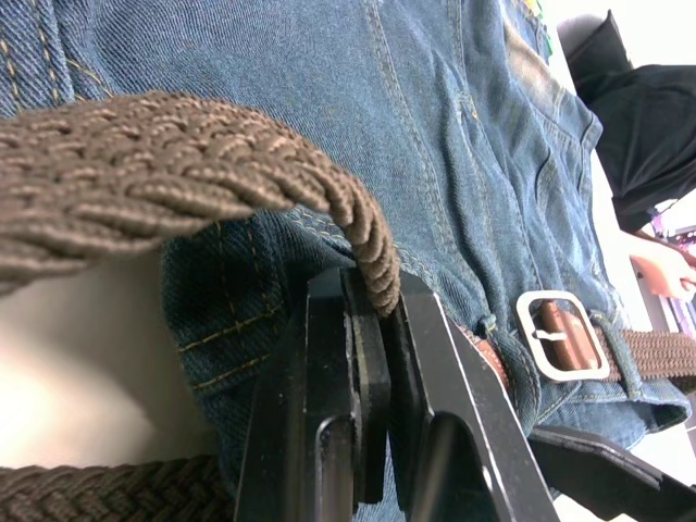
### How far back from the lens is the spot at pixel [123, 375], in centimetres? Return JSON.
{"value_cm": 8.6}

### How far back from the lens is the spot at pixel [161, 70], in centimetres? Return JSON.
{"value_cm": 9.9}

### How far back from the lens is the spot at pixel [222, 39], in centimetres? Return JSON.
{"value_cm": 11.6}

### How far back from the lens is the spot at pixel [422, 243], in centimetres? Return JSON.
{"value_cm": 15.2}

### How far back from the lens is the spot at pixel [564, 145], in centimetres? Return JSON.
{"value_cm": 33.9}

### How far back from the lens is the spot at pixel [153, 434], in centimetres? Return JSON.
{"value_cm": 8.5}

